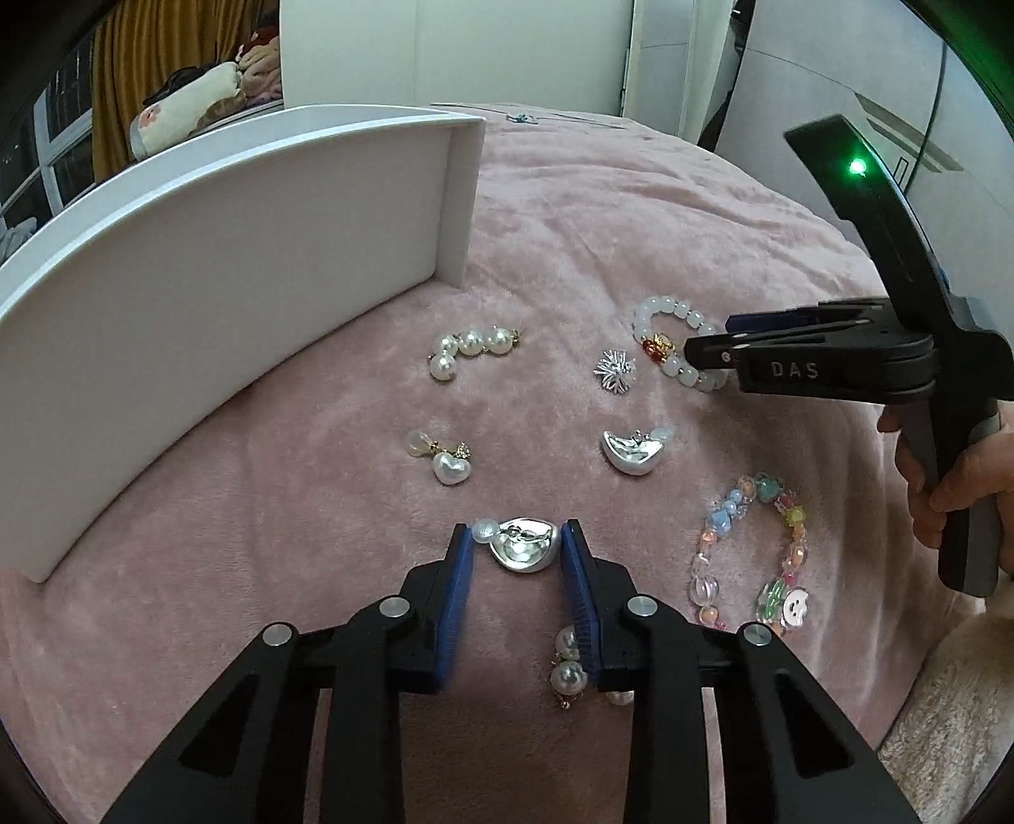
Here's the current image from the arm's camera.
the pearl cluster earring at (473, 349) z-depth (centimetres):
16.8
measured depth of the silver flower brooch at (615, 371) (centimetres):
17.4
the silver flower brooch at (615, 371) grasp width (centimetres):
1.8
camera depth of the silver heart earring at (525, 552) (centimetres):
12.2
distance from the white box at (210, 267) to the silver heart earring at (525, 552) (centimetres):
14.3
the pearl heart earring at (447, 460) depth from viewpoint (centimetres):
13.6
